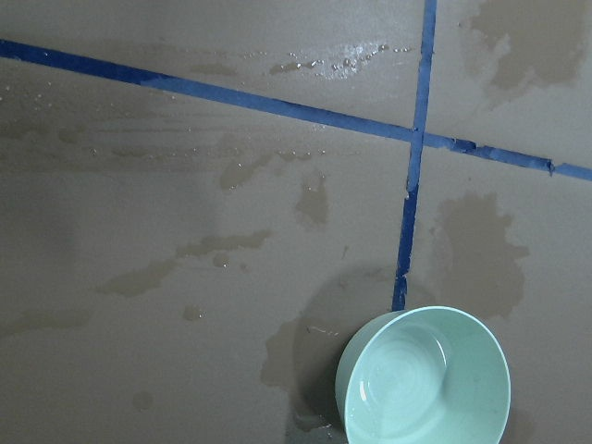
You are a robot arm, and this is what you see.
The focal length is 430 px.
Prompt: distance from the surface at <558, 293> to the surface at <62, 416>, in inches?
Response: 14.5in

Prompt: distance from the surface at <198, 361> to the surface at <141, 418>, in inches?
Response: 1.8in

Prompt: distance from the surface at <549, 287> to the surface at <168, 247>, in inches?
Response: 11.8in

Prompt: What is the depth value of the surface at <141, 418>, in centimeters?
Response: 26.2cm

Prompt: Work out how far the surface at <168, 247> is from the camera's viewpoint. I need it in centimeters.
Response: 26.6cm

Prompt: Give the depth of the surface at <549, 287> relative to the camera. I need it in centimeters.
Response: 34.9cm

